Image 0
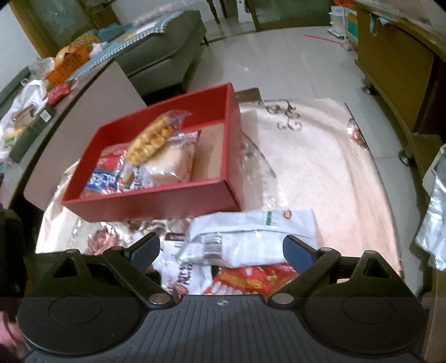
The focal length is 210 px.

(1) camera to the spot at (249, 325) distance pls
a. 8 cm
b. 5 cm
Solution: b
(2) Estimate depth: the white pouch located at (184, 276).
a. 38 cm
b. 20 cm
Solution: b
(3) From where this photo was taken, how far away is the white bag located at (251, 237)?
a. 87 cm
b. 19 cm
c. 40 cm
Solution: b
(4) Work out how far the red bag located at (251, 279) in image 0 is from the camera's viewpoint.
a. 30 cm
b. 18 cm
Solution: b
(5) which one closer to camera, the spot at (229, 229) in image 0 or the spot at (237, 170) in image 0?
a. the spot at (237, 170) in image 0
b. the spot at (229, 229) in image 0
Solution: b
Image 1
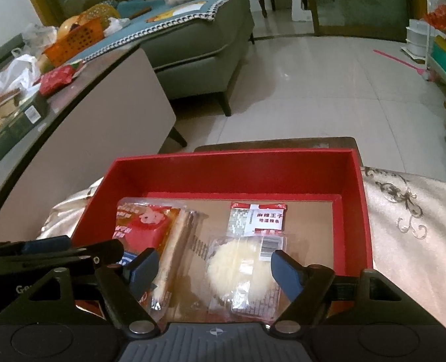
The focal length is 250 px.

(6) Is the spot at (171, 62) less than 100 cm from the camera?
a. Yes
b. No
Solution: a
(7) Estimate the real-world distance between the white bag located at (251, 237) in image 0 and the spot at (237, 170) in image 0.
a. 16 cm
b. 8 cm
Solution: b
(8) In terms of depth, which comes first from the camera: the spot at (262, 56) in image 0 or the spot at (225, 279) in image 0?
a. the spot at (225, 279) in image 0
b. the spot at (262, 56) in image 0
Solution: a
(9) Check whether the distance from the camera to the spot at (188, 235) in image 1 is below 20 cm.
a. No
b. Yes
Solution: a
